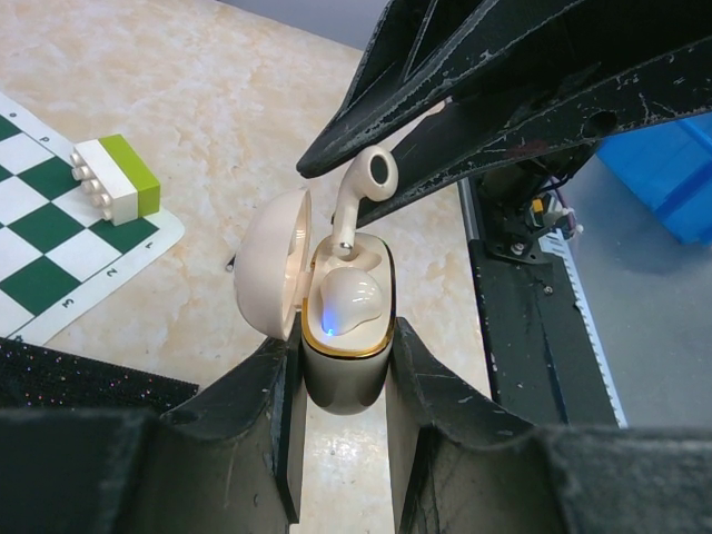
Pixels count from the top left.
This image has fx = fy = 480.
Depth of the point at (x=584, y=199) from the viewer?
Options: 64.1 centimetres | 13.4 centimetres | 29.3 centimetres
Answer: 64.1 centimetres
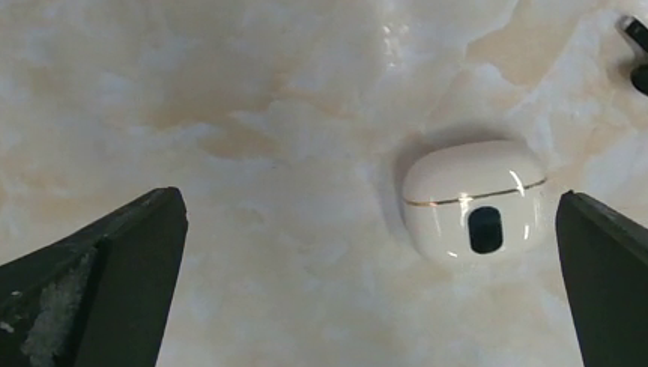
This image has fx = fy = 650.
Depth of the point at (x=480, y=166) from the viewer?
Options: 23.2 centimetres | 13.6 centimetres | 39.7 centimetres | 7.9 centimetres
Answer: 23.2 centimetres
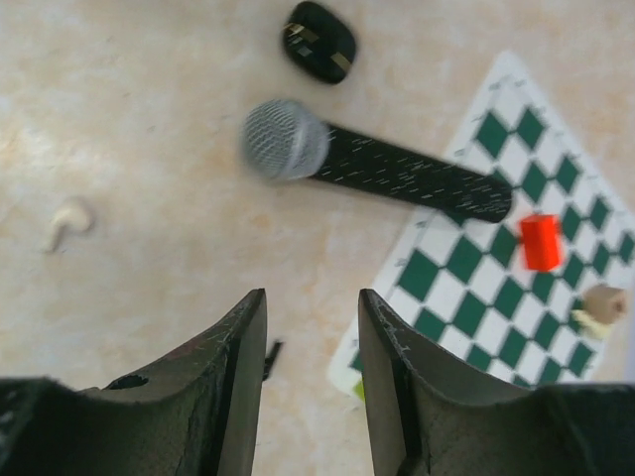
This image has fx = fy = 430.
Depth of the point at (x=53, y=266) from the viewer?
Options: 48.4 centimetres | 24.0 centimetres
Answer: 24.0 centimetres
